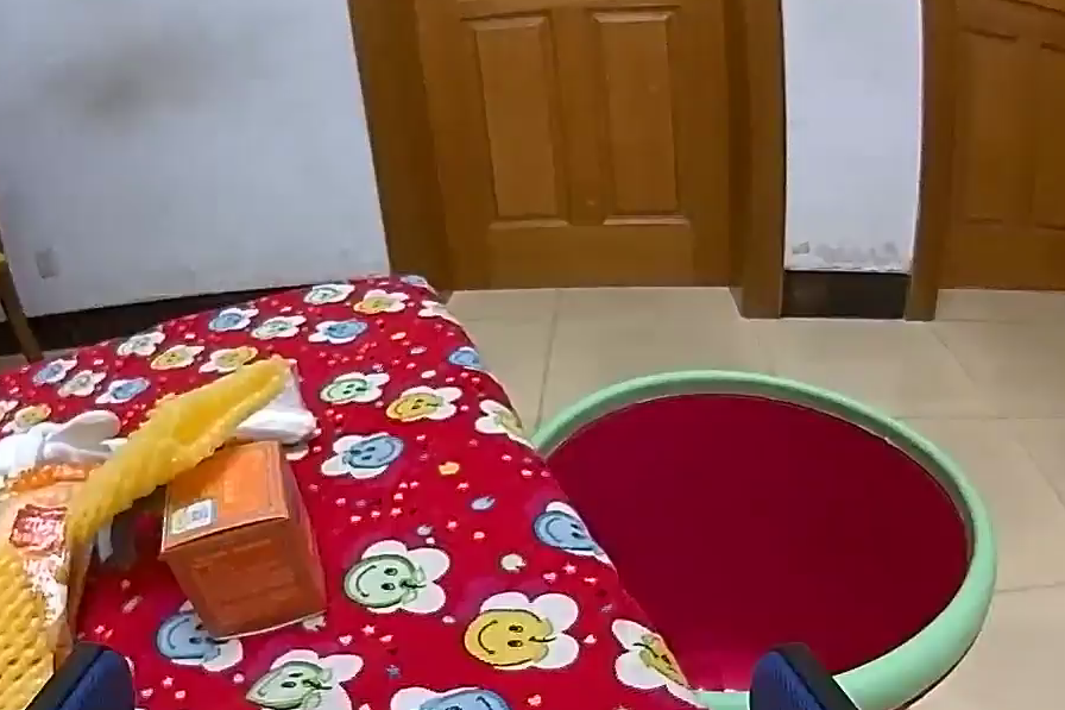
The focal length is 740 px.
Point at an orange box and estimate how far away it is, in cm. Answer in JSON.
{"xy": [237, 538], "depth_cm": 22.5}
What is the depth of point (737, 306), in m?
1.75
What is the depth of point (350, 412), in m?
0.38
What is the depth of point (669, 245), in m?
1.85
